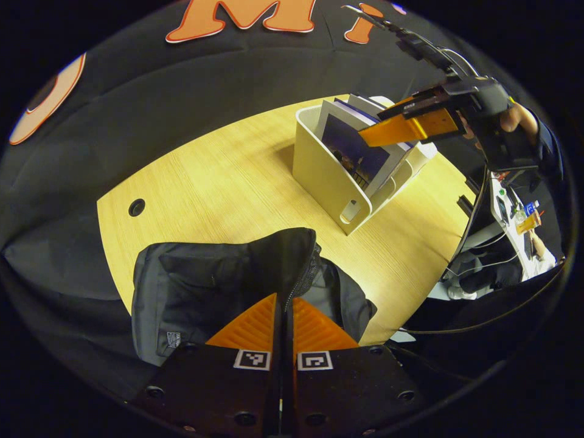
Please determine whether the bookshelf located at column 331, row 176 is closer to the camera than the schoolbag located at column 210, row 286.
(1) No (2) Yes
1
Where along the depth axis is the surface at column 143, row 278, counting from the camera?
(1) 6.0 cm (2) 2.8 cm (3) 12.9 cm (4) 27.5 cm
4
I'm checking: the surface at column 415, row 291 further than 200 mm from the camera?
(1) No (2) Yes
2
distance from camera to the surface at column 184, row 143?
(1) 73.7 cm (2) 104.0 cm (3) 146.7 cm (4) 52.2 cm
4
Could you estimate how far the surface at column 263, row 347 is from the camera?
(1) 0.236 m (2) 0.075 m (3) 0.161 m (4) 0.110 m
2
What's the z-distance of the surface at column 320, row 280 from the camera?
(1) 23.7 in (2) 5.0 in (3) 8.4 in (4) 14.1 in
4
